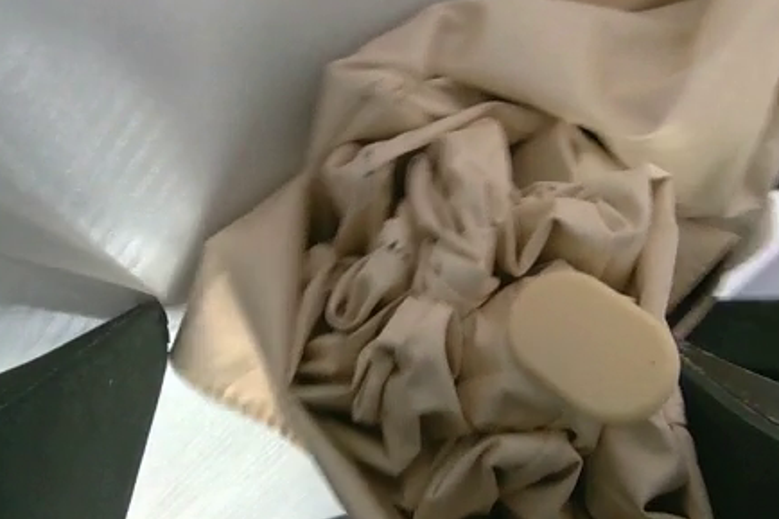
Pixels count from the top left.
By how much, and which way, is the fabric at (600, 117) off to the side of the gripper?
It comes to 3.9 cm to the right.
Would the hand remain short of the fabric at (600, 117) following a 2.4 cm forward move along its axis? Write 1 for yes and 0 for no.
0
